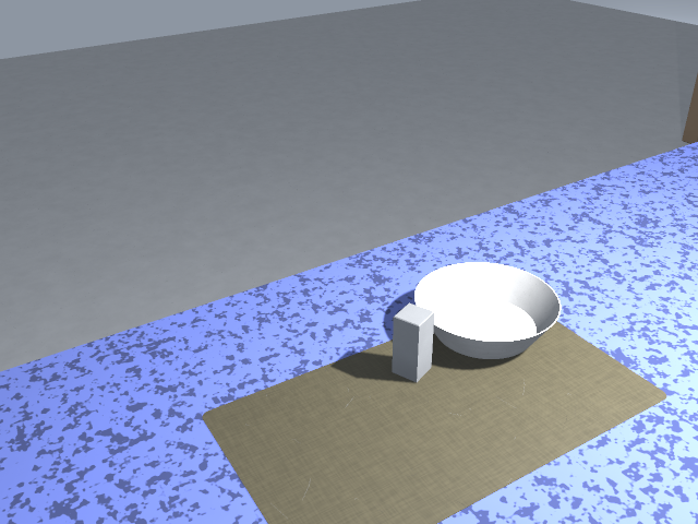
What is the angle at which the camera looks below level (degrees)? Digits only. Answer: 30
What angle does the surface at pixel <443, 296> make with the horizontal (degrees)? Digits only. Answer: 59
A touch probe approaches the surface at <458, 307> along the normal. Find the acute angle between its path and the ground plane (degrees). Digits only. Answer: 90
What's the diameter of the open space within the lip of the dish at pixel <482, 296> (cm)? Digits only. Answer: 14.4
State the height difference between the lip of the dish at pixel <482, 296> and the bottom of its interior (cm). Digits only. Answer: 3.3
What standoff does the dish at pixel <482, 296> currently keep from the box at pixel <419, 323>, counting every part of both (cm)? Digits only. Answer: 1.5
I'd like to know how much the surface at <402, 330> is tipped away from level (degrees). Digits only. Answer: 90
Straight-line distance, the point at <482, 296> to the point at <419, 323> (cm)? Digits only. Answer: 17.0
